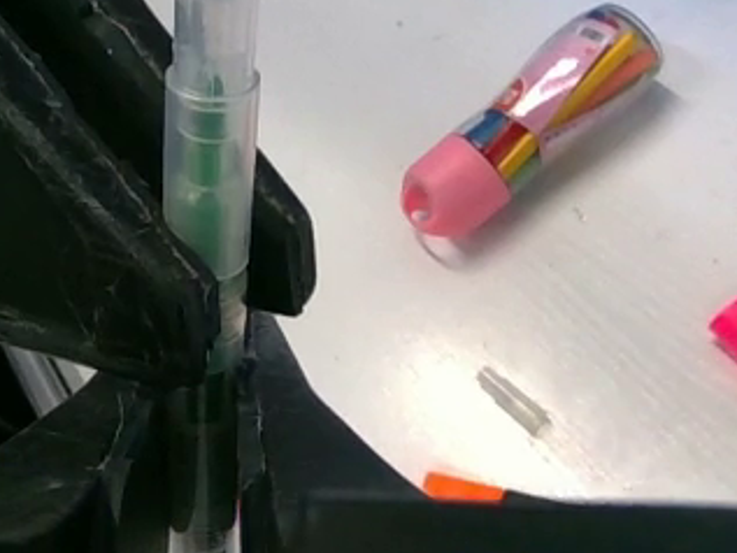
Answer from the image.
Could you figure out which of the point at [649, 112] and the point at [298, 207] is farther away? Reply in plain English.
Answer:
Between the point at [298, 207] and the point at [649, 112], the one that lies farther from the camera is the point at [649, 112].
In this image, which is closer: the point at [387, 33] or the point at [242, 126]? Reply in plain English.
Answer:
Of the point at [387, 33] and the point at [242, 126], the camera is closer to the point at [242, 126].
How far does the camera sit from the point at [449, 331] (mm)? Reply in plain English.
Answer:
The depth of the point at [449, 331] is 423 mm.
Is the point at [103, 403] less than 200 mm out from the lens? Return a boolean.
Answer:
True
